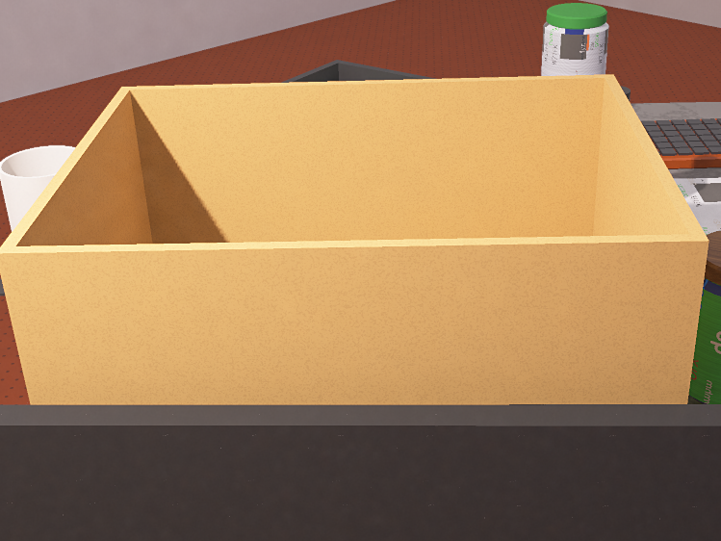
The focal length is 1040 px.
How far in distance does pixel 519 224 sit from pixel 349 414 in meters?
0.357

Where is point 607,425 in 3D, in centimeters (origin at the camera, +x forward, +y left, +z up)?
(57.2, -13.6, -8.5)

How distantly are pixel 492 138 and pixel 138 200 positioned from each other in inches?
11.75

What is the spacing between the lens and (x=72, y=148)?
1.060 m

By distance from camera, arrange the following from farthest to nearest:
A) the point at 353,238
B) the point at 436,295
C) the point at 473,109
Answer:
the point at 353,238 > the point at 473,109 > the point at 436,295

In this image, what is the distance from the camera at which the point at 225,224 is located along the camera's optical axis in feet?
2.970

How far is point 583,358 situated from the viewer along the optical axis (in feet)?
2.011

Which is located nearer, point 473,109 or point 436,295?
point 436,295

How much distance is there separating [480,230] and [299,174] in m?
0.163

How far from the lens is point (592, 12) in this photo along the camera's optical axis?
128.3 centimetres

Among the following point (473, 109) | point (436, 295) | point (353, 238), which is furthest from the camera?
point (353, 238)

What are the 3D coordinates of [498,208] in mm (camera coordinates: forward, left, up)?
(888, -117, 53)

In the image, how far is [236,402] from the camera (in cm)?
63.7

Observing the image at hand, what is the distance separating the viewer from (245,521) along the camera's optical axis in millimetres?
618

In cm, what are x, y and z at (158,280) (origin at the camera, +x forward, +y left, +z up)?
(59.9, 11.6, -0.6)

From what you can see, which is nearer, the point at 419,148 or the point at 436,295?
the point at 436,295

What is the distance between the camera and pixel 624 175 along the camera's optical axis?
76.0 centimetres

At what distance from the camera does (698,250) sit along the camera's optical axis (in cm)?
57.7

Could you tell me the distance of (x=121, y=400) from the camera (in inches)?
25.19

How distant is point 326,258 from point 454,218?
32.4cm

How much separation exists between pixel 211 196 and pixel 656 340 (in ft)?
1.405

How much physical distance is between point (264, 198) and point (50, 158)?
0.301m
